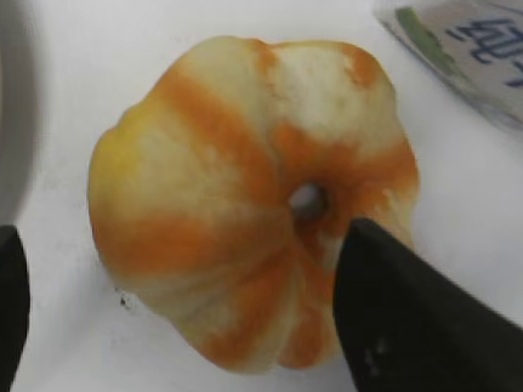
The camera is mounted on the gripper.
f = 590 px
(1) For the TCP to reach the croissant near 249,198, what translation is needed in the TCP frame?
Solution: 2 centimetres right / 0 centimetres up / 3 centimetres forward
